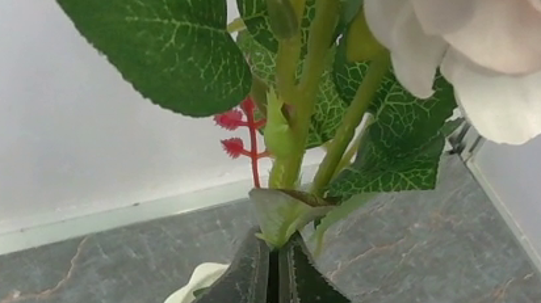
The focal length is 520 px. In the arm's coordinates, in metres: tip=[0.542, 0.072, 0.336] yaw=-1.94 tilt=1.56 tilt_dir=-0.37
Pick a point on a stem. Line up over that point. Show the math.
Stem: at (380, 66)
Spot straight below the gripper: (275, 240)
Error right in the picture ≈ 0.017 m
Error up in the picture ≈ 0.008 m
Picture right, in the arm's axes = (cos(yaw), sin(yaw)) = (cos(-1.94), sin(-1.94)) = (-0.361, -0.933)
Picture up, in the arm's axes = (-sin(yaw), cos(yaw)) = (0.933, -0.361)
Move = error right × picture right + error up × picture up = 0.017 × (-0.361, -0.933) + 0.008 × (0.933, -0.361) = (0.001, -0.019) m
Goal = tip + move = (0.542, 0.072) + (0.001, -0.019) = (0.543, 0.053) m
Distance to move = √(0.001² + (-0.019)²) = 0.019 m
Lined up to begin with (within 0.02 m)? 0.019 < 0.02, so yes
